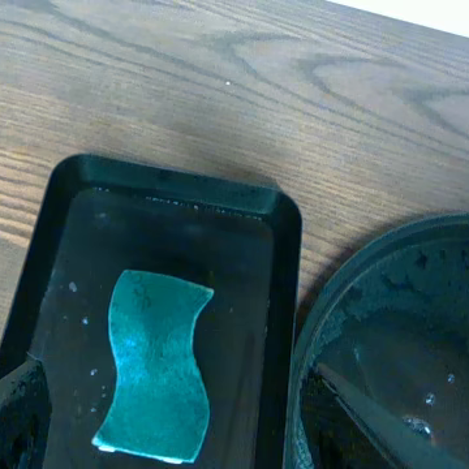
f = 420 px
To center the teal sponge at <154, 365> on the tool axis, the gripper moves 1.4 centimetres to the left and 12.4 centimetres down.
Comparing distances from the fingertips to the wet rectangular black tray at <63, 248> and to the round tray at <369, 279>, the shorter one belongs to the wet rectangular black tray.
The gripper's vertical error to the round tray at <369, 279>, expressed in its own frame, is 10.8 centimetres down.
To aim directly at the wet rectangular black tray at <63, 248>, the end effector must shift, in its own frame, down.
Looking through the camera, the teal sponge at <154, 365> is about 27.4 centimetres away.
